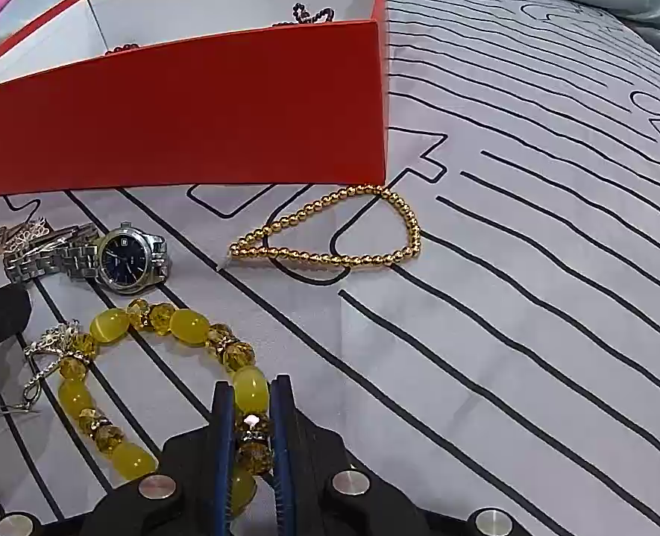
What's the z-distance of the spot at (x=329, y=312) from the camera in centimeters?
The spot at (x=329, y=312) sits about 14.4 cm away.
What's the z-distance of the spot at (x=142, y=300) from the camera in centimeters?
The spot at (x=142, y=300) sits about 15.0 cm away.
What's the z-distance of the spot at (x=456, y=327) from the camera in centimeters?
The spot at (x=456, y=327) sits about 13.6 cm away.
